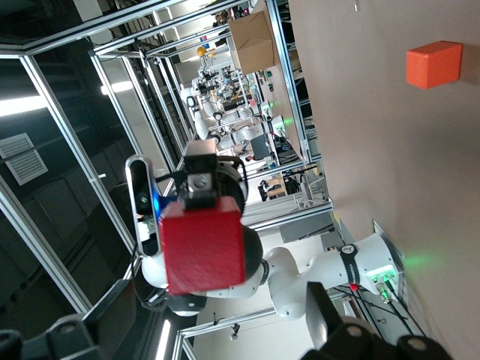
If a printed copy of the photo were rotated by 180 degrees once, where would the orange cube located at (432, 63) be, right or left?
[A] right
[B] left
[B] left
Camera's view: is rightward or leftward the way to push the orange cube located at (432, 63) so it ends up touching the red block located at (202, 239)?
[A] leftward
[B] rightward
[A] leftward
